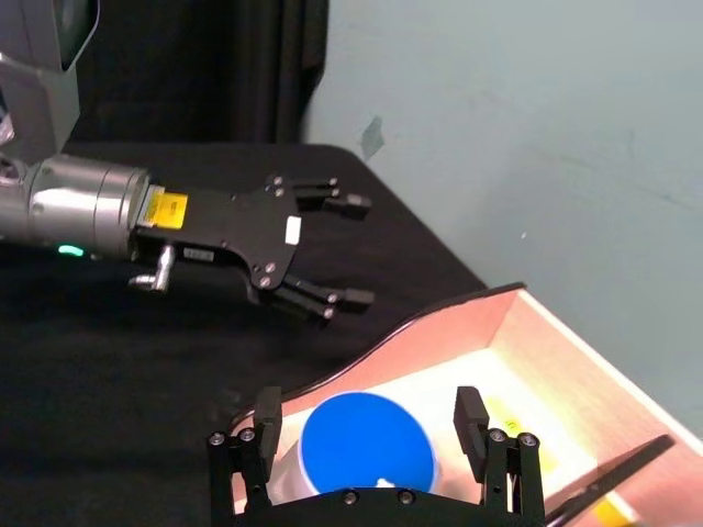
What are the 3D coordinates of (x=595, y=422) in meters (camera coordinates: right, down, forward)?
(0.137, 0.088, 0.238)

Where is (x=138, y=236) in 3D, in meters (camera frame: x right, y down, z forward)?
(-0.124, -0.016, 0.254)

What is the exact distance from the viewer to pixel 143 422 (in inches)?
11.82

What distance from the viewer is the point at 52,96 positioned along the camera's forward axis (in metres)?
0.178

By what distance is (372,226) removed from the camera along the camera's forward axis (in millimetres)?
576

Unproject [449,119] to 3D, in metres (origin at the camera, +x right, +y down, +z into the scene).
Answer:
(0.128, -0.184, 0.547)

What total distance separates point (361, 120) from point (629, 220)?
483 millimetres

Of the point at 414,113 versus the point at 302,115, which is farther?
the point at 302,115

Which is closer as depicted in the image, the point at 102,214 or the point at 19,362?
the point at 102,214

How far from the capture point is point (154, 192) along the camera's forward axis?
10.43 inches

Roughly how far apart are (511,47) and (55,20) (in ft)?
1.414

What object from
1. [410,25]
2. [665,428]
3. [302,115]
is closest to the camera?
[665,428]

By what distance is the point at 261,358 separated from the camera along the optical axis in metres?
0.364

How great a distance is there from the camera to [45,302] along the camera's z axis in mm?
370

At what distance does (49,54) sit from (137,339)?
252 mm

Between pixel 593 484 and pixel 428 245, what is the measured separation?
0.403 metres

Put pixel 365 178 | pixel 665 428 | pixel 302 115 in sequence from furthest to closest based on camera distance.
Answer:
pixel 302 115 → pixel 365 178 → pixel 665 428

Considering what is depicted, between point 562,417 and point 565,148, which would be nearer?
point 562,417

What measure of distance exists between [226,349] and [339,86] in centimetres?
59.4

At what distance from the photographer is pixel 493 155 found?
1.606 feet

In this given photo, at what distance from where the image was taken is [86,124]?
71.9 centimetres

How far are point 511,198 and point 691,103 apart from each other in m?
0.182

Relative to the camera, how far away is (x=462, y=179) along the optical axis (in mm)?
541
